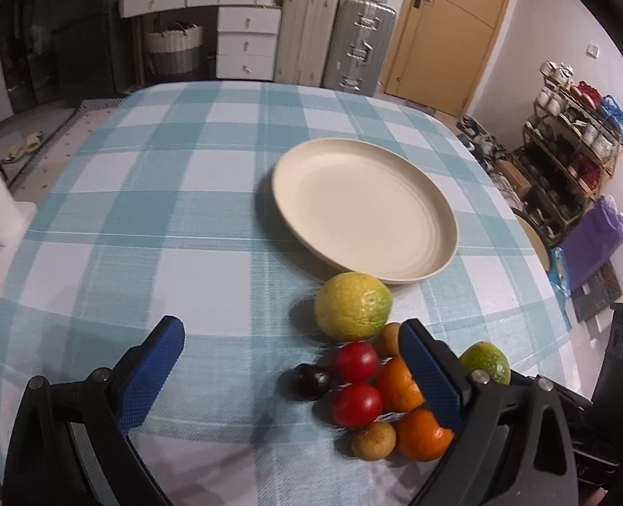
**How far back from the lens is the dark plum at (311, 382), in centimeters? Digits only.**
17.3

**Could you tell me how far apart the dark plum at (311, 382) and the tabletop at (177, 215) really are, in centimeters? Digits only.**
21.3

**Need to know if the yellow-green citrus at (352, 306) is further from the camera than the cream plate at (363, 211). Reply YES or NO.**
NO

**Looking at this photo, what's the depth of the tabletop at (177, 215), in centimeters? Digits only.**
25.8

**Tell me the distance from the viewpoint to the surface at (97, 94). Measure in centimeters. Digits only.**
138.4

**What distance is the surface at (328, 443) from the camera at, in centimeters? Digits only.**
16.6

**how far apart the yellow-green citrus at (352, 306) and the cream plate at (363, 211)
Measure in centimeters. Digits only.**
15.4

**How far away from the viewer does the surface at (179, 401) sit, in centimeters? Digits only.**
16.0

